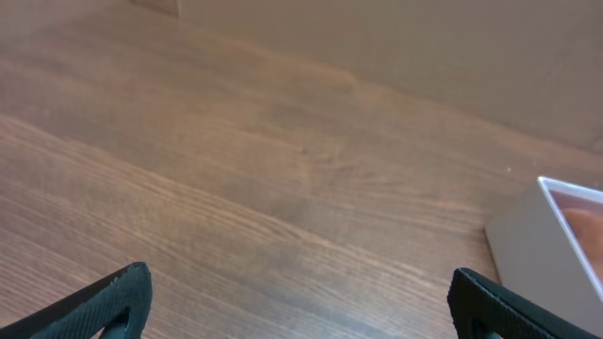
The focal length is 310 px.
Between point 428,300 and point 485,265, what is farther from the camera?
point 485,265

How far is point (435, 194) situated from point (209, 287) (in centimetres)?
29.3

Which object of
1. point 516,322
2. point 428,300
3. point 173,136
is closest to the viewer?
point 516,322

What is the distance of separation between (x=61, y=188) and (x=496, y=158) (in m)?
0.571

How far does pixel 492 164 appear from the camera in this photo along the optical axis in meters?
0.464

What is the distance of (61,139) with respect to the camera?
342 mm

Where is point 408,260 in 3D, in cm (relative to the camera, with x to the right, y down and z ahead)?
(10.9, 9.3, 31.6)

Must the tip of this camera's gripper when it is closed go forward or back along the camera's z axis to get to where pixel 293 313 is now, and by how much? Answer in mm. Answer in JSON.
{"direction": "forward", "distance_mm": 163}

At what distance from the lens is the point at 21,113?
35.8 cm

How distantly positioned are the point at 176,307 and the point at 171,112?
26.2cm

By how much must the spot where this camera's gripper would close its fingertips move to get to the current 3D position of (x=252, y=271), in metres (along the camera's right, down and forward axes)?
(-0.044, 0.058, 0.182)

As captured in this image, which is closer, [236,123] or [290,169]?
[290,169]

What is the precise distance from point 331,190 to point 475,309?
283 millimetres

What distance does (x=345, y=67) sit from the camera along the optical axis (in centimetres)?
58.4

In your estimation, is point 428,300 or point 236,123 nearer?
point 428,300

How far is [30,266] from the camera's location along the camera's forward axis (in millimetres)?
244

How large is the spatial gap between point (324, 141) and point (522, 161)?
0.328 metres

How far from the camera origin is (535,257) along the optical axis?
28.1 cm

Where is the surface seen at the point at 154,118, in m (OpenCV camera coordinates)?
(-0.193, -0.068, 0.396)

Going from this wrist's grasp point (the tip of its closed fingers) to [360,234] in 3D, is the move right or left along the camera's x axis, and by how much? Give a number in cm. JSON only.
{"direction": "right", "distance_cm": 6.2}

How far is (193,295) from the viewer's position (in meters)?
0.253

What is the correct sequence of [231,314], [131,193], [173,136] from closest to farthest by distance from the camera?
[231,314]
[131,193]
[173,136]

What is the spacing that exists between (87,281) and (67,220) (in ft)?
0.223

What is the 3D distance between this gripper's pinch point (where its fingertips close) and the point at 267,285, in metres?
0.191

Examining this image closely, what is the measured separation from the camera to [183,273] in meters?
0.264

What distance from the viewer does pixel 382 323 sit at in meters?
0.266

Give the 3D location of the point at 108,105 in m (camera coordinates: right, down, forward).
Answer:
(-0.253, -0.084, 0.396)
